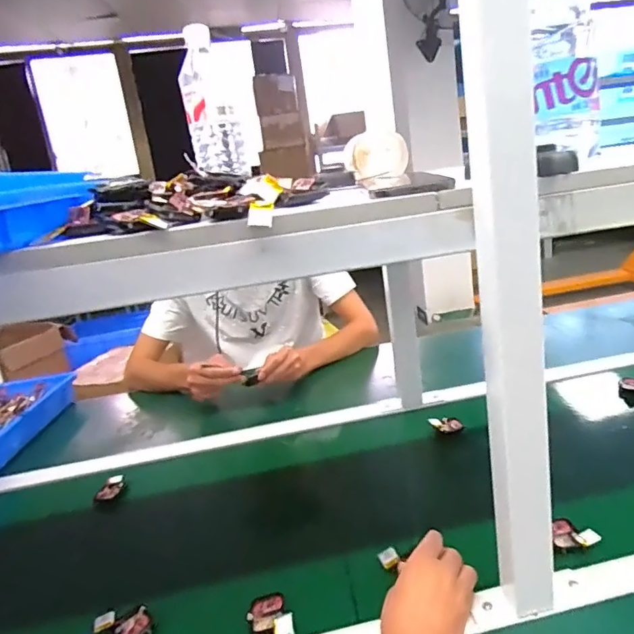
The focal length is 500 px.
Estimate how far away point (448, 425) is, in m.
0.83
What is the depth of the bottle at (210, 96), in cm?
65.6
